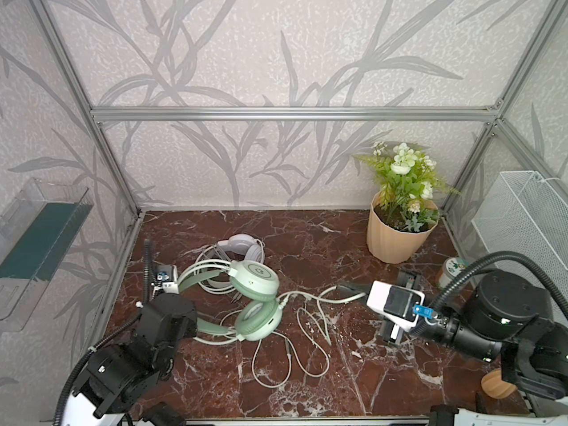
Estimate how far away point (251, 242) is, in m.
1.030
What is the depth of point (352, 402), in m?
0.811
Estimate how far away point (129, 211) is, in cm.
123.9
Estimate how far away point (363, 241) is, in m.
1.136
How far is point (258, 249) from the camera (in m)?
0.998
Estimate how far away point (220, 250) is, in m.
1.043
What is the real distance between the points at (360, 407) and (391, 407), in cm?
7.5
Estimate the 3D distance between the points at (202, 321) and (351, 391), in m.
0.425
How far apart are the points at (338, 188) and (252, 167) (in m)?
0.329
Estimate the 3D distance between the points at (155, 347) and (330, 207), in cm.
93.0
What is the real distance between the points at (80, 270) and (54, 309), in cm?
14.1
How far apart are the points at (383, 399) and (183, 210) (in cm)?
91.2
